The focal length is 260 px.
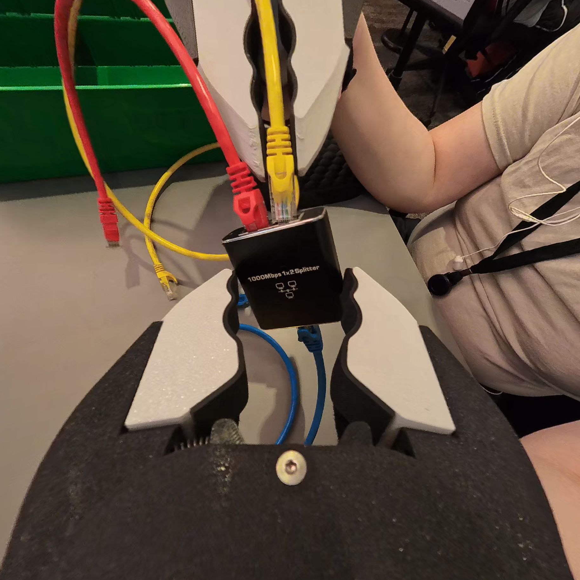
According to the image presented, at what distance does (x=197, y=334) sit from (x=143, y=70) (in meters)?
0.468

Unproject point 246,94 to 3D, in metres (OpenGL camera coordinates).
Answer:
(-0.019, 0.084, -0.111)

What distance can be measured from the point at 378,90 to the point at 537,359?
345mm

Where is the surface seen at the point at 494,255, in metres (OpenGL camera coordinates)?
(0.249, 0.041, -0.307)

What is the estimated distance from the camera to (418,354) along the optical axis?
3.09 inches

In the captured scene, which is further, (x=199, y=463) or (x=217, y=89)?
(x=217, y=89)

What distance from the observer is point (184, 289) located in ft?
0.898

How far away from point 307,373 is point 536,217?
11.79 inches

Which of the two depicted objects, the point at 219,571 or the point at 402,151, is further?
the point at 402,151

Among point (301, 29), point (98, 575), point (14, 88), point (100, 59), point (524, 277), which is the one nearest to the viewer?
point (98, 575)

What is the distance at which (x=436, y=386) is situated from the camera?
2.72 inches

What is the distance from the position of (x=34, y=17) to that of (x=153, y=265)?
12.87 inches

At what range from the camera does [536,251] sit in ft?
0.880

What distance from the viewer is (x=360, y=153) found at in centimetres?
30.2

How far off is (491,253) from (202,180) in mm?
380

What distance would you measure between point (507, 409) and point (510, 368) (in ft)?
0.680

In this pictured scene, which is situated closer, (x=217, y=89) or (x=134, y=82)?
(x=217, y=89)

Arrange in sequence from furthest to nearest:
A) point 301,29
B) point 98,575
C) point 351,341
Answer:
point 301,29, point 351,341, point 98,575

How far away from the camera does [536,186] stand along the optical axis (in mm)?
272

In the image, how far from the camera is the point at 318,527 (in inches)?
1.66

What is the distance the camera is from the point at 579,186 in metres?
0.246

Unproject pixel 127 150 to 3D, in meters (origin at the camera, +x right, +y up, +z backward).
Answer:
(-0.178, 0.152, -0.282)

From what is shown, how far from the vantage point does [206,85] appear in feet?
0.355
